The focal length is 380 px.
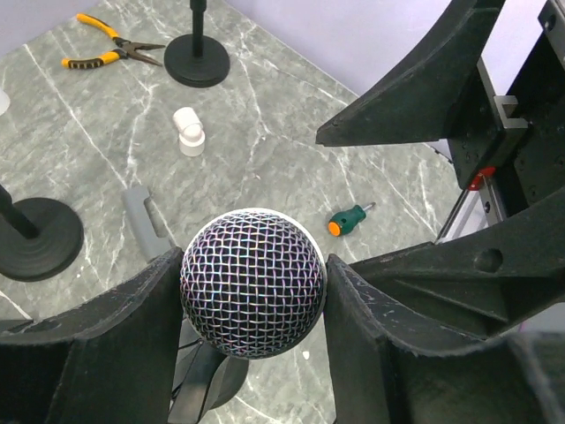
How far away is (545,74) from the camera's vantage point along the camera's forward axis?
161 mm

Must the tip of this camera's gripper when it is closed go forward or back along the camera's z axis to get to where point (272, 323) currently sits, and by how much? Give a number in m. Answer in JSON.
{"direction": "back", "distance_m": 0.033}

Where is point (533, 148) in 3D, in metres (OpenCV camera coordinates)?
(0.099, -0.025, 0.151)

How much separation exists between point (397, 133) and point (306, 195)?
1.204 ft

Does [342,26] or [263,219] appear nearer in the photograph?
[263,219]

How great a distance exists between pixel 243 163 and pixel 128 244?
0.206 metres

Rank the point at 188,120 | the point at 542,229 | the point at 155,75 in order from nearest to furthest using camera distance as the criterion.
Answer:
the point at 542,229, the point at 188,120, the point at 155,75

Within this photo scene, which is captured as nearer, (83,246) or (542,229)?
(542,229)

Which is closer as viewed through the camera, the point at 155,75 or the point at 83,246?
the point at 83,246

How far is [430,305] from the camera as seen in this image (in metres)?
0.169

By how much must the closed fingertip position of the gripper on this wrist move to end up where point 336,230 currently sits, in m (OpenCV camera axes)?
(0.087, 0.009, 0.404)

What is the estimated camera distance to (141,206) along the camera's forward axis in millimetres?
507

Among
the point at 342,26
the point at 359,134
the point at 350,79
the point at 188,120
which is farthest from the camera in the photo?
the point at 350,79

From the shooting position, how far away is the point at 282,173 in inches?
23.56

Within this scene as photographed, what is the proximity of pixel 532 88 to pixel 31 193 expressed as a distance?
556 mm

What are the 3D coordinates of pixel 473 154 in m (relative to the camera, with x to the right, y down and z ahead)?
(0.099, -0.030, 0.198)

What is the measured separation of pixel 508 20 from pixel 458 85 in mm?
426

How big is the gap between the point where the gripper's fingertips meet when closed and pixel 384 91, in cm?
11.5

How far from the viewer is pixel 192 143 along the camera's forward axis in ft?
1.804

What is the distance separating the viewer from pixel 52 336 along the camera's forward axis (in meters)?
0.065

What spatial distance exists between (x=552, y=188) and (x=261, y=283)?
0.368ft

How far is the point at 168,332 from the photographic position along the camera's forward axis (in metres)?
0.112

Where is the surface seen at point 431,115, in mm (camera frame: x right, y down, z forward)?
(83, -54, 214)

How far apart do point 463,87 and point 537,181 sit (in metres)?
0.073

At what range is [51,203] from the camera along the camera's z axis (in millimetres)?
486

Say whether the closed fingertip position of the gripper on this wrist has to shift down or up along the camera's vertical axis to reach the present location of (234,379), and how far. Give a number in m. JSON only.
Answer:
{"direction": "down", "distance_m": 0.183}

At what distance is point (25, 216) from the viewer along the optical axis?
0.427 metres
